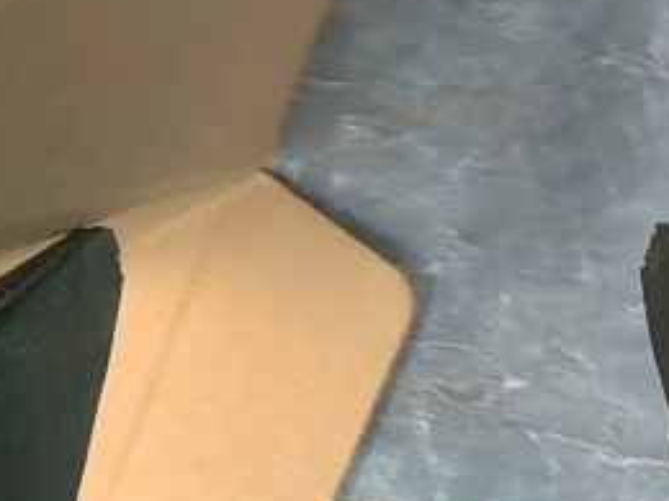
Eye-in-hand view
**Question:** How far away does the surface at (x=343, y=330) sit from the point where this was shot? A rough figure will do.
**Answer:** approximately 27 centimeters

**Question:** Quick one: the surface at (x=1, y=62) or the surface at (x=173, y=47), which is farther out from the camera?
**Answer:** the surface at (x=173, y=47)

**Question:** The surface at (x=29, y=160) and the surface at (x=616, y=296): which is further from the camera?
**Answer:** the surface at (x=616, y=296)

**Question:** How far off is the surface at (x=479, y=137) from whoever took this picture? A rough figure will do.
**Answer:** approximately 27 centimeters

